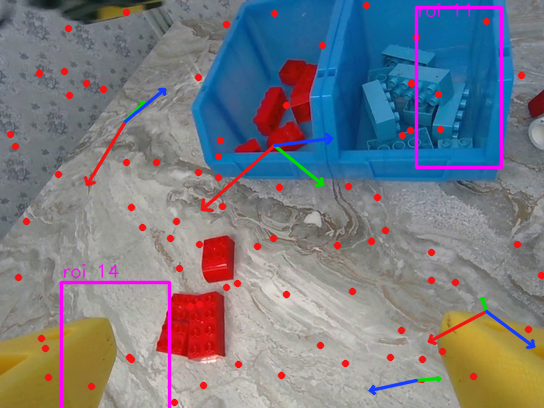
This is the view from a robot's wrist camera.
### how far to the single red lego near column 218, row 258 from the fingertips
Approx. 11.2 inches.

